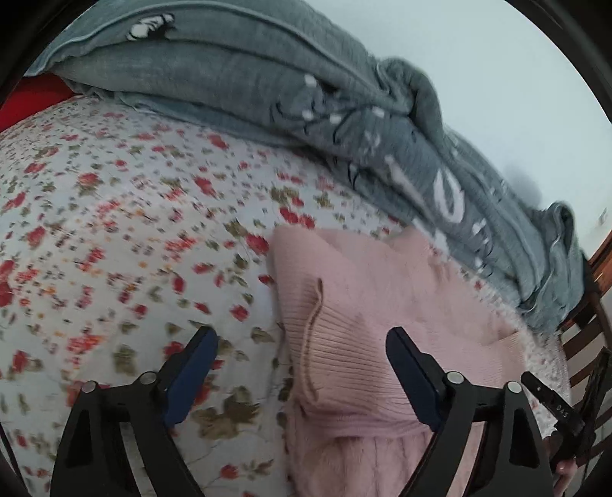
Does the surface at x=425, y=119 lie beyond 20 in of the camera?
Nope.
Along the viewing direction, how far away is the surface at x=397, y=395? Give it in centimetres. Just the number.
10
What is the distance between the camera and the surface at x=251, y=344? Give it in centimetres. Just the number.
13
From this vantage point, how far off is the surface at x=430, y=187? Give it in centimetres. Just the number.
30
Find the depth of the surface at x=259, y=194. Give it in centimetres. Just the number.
23
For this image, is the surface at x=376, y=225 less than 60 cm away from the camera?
Yep.
